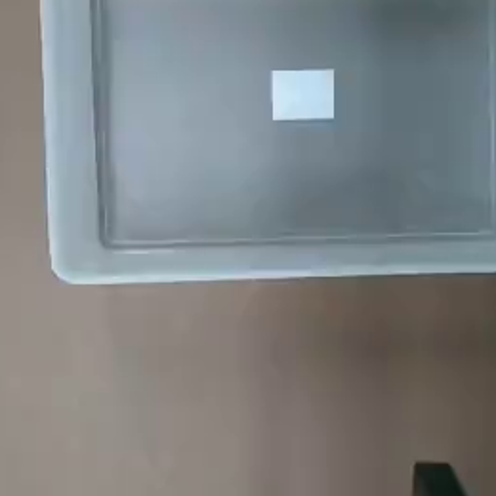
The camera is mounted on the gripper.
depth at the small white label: 548 mm.
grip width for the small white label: 45 mm.
